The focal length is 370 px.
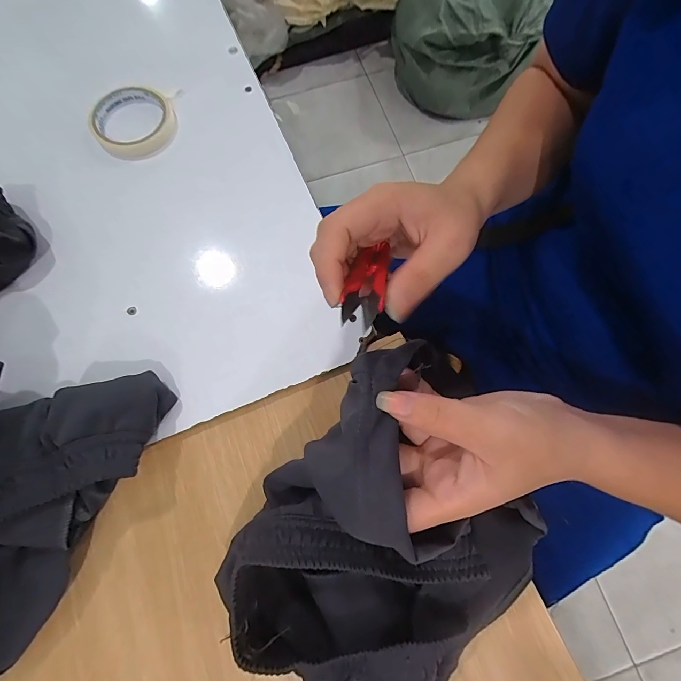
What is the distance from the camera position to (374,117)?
1394 mm

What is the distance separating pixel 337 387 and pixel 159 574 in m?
0.220

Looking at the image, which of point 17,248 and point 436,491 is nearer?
point 436,491

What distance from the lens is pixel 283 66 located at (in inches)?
55.45

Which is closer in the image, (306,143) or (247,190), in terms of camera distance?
(247,190)

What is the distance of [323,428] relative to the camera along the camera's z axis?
0.343 m

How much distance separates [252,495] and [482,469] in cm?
21.8

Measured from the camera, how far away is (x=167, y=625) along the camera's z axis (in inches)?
11.89

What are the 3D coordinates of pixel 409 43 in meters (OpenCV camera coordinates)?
(0.220, -0.947, 1.172)

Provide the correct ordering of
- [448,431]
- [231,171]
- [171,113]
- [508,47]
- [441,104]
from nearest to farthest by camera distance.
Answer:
[448,431] < [171,113] < [231,171] < [508,47] < [441,104]

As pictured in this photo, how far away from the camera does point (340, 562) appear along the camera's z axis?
248 mm

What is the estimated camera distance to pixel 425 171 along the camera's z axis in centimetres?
129.9

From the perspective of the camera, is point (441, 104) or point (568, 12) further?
point (441, 104)

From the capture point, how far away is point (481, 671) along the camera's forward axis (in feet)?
0.957

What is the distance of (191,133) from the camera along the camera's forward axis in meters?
0.486

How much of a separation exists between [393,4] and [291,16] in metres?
0.372

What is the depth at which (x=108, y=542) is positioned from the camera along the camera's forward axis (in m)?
0.318

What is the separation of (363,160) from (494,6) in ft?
1.780

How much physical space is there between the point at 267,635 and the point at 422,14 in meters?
1.528

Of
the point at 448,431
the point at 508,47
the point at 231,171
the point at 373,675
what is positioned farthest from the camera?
the point at 508,47

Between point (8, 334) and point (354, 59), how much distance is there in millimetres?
1584

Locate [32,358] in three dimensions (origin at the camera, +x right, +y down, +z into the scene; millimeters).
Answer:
(-298, 17, 356)

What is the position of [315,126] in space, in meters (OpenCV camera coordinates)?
(-0.093, -0.786, 1.355)
